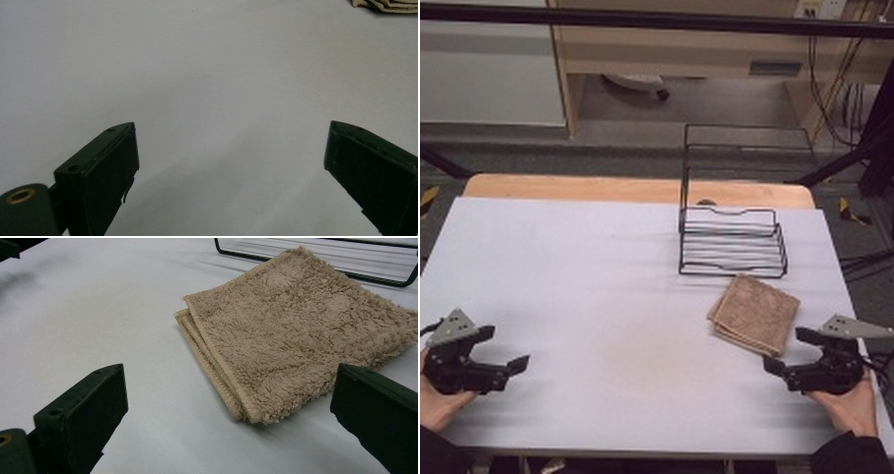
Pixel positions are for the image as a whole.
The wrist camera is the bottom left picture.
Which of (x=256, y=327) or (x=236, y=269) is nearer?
(x=256, y=327)

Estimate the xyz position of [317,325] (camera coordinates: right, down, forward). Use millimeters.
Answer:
(77, -21, 150)

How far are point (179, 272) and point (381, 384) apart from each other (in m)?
0.248

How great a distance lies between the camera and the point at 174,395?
6.13 inches

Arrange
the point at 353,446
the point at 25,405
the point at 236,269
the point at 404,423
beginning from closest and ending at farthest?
the point at 404,423 → the point at 353,446 → the point at 25,405 → the point at 236,269

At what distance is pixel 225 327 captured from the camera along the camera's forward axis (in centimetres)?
16.9

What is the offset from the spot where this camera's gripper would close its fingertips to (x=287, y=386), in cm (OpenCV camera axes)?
(3.8, 1.2, 1.5)

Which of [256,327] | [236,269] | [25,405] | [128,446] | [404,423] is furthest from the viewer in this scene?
[236,269]

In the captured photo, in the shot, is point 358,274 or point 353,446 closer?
point 353,446

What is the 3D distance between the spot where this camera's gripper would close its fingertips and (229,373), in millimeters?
27

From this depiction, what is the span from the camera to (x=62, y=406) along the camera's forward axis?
6.1 centimetres

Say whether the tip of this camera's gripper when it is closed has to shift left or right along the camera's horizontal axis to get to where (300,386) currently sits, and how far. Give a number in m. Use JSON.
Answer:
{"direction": "right", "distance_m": 0.046}

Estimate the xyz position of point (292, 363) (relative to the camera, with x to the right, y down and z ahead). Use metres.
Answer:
(0.054, 0.005, 0.137)

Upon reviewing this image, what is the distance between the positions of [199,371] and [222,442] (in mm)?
55

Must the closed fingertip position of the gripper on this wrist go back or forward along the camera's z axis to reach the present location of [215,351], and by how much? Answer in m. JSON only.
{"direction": "forward", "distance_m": 0.041}

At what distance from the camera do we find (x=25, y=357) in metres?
0.230

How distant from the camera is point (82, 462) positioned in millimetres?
64

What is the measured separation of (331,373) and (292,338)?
0.115ft

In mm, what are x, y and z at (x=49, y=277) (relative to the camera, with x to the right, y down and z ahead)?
(-272, -134, 364)

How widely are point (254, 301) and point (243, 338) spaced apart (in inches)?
1.58

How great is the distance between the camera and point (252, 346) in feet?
0.498

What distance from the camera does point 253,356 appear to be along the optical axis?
0.145 meters

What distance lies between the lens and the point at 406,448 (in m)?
0.061

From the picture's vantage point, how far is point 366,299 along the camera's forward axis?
151mm

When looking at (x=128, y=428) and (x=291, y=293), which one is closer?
(x=128, y=428)

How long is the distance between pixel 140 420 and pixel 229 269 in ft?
0.622

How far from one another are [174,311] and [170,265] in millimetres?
103
